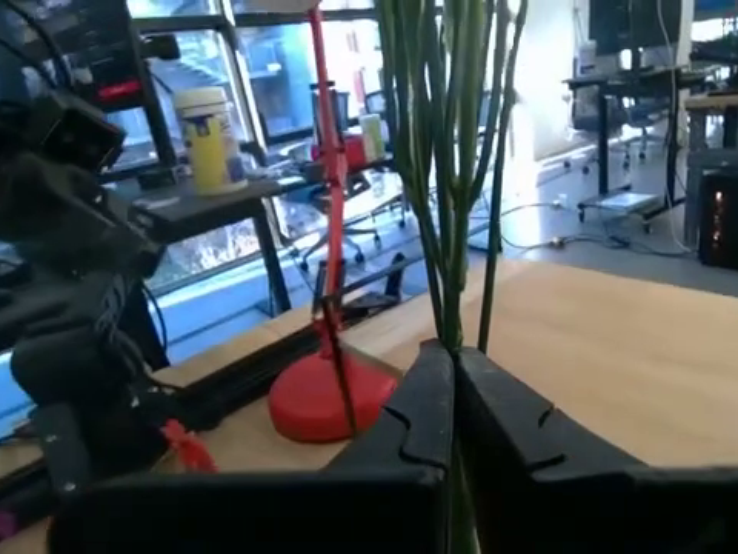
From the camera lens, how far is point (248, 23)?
3.481 meters

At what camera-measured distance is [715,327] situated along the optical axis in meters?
0.296

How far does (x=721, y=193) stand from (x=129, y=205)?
8.919 feet

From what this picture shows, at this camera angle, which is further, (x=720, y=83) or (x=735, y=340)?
(x=720, y=83)

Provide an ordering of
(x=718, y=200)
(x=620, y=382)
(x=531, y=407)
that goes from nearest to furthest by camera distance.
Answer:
(x=531, y=407), (x=620, y=382), (x=718, y=200)

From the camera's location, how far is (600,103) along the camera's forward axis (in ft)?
10.014

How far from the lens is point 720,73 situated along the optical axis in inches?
101.63

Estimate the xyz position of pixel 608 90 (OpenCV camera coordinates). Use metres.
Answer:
(1.454, -1.136, 2.916)

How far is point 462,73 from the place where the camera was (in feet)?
0.346

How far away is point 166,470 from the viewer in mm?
508

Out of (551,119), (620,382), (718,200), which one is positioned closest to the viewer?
(620,382)

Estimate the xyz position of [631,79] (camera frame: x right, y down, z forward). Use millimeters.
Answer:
(1516, -1144, 2761)

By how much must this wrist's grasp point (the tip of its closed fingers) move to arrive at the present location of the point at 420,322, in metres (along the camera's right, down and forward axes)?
(0.020, 0.016, 0.271)

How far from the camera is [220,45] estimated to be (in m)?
3.494

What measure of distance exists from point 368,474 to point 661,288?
39.0 cm

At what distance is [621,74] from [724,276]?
133.9 centimetres

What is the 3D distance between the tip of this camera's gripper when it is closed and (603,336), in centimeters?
24.6

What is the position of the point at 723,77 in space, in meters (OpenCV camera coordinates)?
(1.947, -1.096, 2.575)

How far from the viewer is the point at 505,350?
1.064 feet

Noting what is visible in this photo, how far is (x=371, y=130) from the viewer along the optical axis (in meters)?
2.456

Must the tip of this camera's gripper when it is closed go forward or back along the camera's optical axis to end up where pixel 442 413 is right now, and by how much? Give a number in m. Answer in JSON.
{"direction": "back", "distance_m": 0.035}

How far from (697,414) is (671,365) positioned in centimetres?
4.5

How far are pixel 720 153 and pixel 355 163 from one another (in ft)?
6.138

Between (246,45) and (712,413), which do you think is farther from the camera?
(246,45)

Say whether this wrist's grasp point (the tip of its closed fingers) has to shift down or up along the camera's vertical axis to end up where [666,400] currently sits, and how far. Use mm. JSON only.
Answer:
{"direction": "down", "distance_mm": 45}

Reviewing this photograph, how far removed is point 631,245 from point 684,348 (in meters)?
2.810
